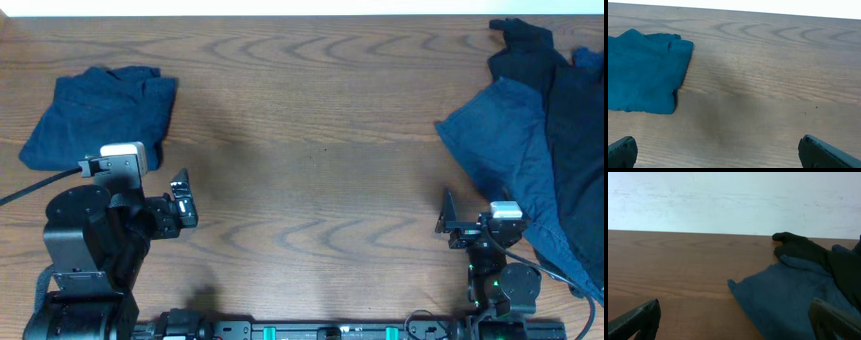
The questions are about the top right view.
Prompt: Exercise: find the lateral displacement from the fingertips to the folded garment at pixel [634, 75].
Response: The left/right gap between the gripper fingers and the folded garment at pixel [634, 75] measures 20.9 centimeters to the left.

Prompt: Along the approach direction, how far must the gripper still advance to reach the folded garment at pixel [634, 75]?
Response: The approach depth from the fingertips to the folded garment at pixel [634, 75] is about 32.4 centimeters.

